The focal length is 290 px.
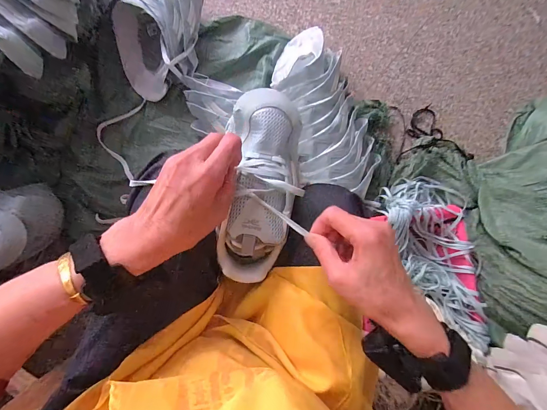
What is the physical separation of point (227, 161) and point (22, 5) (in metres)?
0.48

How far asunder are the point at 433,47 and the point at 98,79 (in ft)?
3.10

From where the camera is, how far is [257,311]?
1.226ft

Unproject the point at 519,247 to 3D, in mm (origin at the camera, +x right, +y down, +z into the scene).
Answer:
(553, 96, 643)

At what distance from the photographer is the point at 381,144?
0.79 m

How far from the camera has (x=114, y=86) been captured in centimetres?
69.8

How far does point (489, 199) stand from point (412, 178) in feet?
0.62

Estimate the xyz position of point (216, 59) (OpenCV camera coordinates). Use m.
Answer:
(-0.151, -0.383, 0.750)

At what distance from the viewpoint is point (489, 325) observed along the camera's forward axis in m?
0.65

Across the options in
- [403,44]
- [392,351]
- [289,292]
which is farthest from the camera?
[403,44]

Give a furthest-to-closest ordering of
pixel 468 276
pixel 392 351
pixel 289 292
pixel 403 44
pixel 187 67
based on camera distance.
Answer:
pixel 403 44, pixel 187 67, pixel 468 276, pixel 289 292, pixel 392 351

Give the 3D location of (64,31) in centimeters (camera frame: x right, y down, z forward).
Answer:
(-37.3, -30.9, 50.9)

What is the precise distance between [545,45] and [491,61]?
20.5cm

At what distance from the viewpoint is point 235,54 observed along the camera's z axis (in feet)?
2.50

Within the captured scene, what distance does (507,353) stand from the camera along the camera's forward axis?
560mm

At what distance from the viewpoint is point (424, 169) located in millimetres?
770

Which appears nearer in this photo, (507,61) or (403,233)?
(403,233)

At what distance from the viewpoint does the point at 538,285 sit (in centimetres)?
58.9

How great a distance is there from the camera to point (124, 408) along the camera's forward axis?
0.21 metres

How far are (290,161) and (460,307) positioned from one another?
56.5 centimetres

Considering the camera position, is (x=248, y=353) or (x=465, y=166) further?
(x=465, y=166)

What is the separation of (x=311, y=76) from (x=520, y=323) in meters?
0.69

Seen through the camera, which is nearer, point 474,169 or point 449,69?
point 474,169
